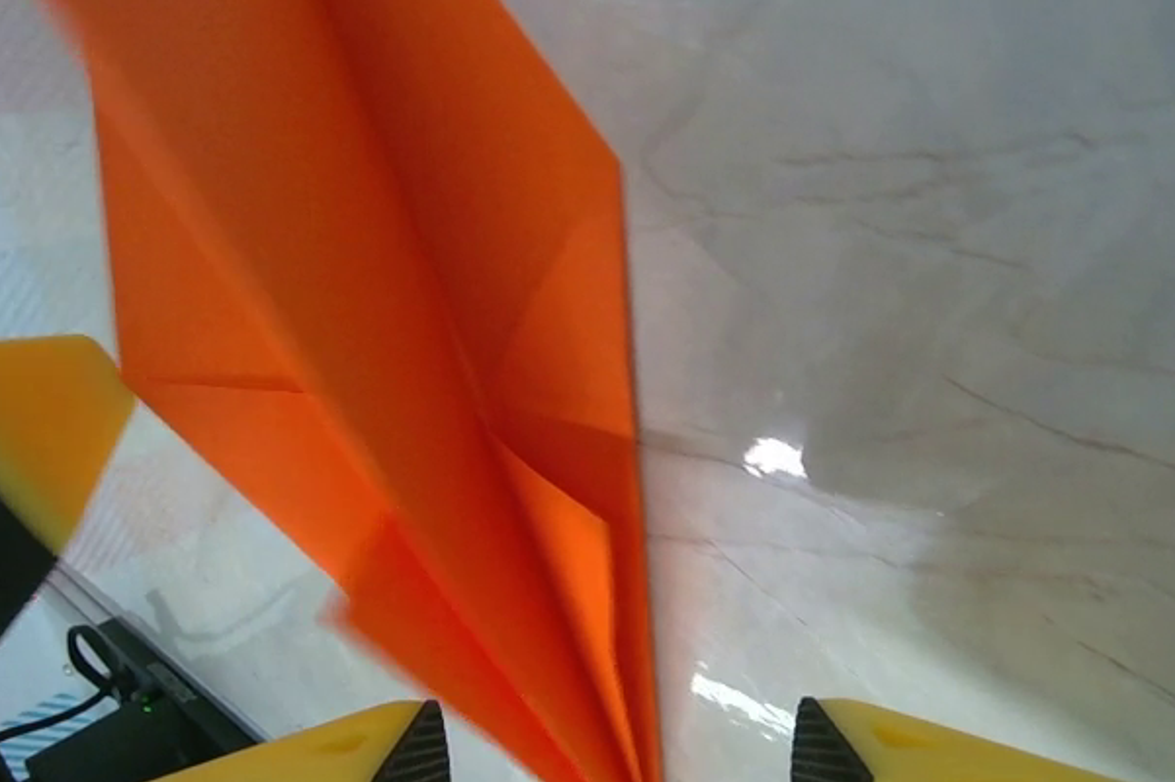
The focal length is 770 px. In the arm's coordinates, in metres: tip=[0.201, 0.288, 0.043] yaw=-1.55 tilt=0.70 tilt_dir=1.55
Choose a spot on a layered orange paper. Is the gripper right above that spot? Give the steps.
Layered orange paper: pixel (362, 196)
Spot straight below the gripper: (764, 603)
Gap right in the picture ~ -0.072 m
Gap up in the picture ~ 0.057 m
Picture right, in the arm's axes = (cos(yaw), sin(yaw)) = (cos(-1.55), sin(-1.55)) = (0.021, -1.000)
Picture up, in the arm's axes = (-sin(yaw), cos(yaw)) = (1.000, 0.021)
Move = gap right * picture right + gap up * picture up = -0.072 * (0.021, -1.000) + 0.057 * (1.000, 0.021) = (0.055, 0.073) m
Goal = tip + move = (0.201, 0.288) + (0.055, 0.073) = (0.256, 0.361) m
Length of the move = sqrt(0.055**2 + 0.073**2) = 0.091 m
Lined up (within 0.02 m)? 0.091 >= 0.02, so no
